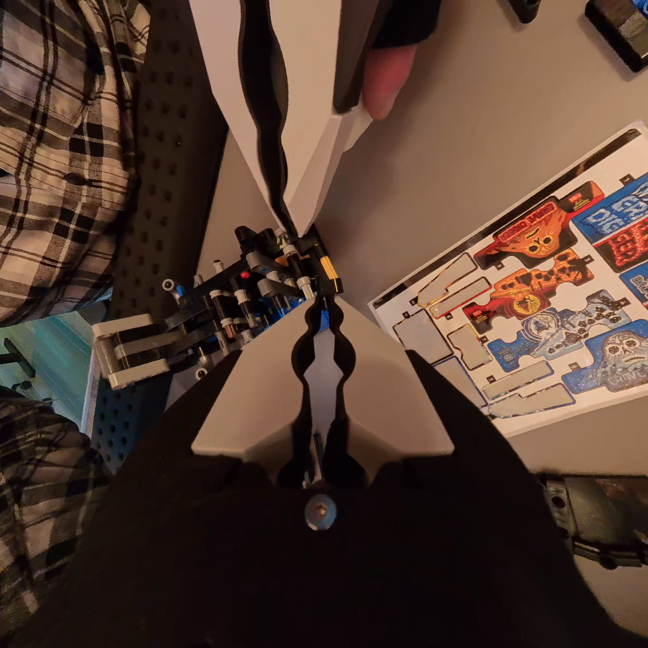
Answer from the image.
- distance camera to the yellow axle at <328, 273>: 0.150 m
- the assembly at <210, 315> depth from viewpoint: 0.170 m
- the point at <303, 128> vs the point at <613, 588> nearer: The point at <303, 128>
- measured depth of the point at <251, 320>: 0.162 m
